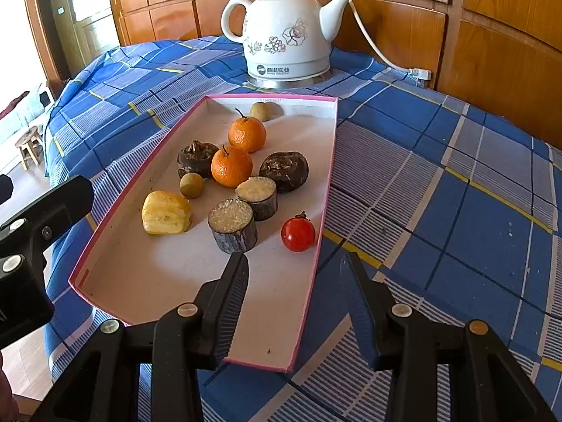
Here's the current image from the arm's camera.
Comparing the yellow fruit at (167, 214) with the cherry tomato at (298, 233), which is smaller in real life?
The cherry tomato.
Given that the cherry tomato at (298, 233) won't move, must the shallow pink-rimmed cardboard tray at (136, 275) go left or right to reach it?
Right.
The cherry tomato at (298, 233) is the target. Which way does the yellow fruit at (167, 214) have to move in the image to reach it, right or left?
Right.
